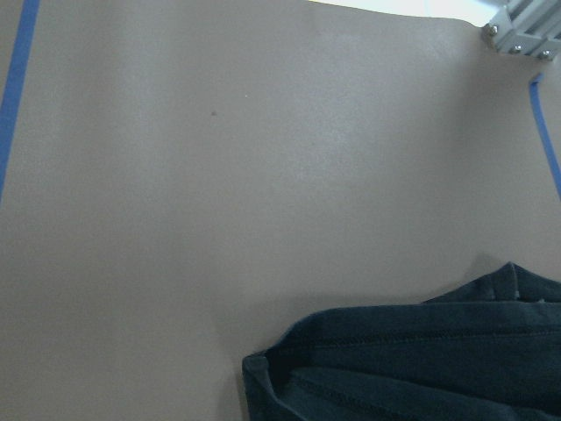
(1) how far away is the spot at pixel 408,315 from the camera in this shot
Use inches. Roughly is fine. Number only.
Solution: 10
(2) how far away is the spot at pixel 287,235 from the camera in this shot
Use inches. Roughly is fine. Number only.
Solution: 10
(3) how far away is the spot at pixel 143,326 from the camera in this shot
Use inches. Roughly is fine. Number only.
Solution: 9
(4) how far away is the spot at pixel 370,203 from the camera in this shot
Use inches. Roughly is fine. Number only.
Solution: 11
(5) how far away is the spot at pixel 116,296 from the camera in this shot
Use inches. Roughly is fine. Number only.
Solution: 9
